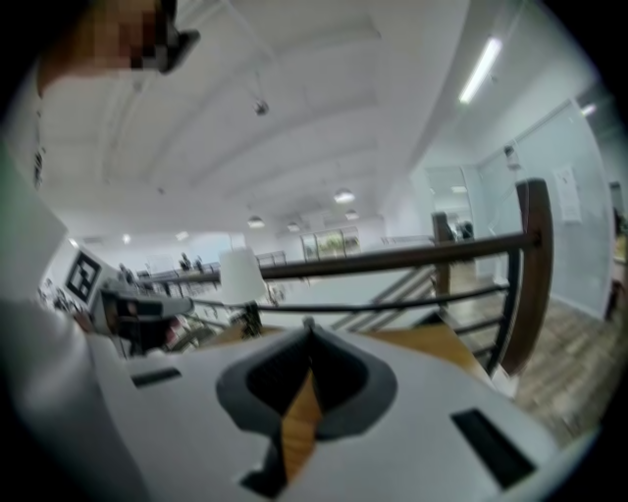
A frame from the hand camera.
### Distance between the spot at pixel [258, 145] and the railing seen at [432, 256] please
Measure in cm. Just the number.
387

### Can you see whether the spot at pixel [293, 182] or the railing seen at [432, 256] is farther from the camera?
spot at pixel [293, 182]

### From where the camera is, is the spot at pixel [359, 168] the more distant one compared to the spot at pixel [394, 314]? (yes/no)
Yes.

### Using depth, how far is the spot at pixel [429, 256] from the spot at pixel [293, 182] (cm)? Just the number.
511

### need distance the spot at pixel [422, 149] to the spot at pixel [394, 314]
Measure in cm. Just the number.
228

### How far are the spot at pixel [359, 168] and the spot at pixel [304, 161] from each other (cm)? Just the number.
182

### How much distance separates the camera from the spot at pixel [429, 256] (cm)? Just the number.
48

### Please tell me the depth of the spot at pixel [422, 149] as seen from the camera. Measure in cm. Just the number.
146

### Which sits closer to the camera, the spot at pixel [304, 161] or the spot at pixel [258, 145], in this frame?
spot at pixel [258, 145]

